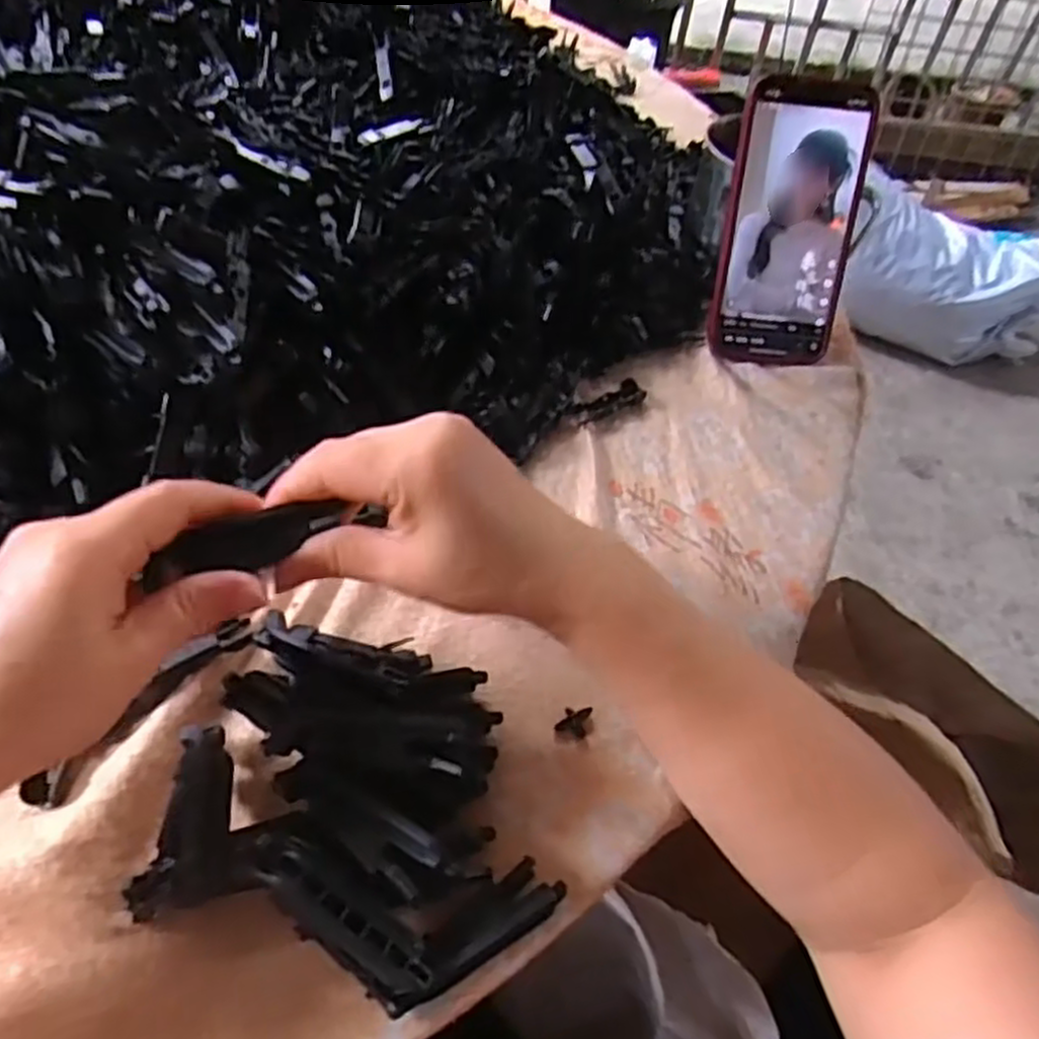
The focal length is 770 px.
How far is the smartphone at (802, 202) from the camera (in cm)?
45.5
